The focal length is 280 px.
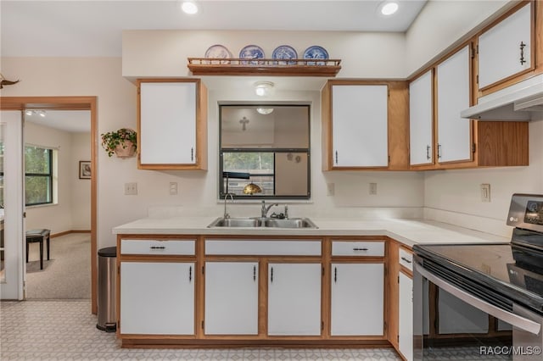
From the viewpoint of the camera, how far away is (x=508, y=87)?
1.40 metres

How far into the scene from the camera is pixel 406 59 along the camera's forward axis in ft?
7.62

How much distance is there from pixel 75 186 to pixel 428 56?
7539 millimetres

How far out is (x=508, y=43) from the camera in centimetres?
141

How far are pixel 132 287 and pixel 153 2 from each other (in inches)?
81.3

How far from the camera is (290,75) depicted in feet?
7.49

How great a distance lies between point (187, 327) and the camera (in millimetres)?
2072

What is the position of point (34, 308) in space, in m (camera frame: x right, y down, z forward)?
(-2.32, 1.26, 2.75)

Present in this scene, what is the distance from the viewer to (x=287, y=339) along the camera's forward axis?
6.83 feet

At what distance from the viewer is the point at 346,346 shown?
2.14 metres

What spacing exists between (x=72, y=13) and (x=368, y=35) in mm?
2312

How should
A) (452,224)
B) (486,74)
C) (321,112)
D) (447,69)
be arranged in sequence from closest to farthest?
(486,74)
(447,69)
(452,224)
(321,112)

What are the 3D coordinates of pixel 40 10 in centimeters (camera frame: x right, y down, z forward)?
(-172, -127, 210)

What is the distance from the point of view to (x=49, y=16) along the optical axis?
85.4 inches

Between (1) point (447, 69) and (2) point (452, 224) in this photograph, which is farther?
(2) point (452, 224)

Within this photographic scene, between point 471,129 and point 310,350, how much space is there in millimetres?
1868

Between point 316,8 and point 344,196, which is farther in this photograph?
point 344,196

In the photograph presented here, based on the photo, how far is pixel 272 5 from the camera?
2.03m

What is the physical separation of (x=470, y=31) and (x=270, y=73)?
1.31 m

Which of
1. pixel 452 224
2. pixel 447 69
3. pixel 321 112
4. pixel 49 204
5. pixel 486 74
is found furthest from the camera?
pixel 49 204

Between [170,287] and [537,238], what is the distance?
223 cm

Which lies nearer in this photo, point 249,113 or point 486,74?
point 486,74

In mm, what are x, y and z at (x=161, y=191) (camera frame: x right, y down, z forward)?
(-1059, 110, 2719)
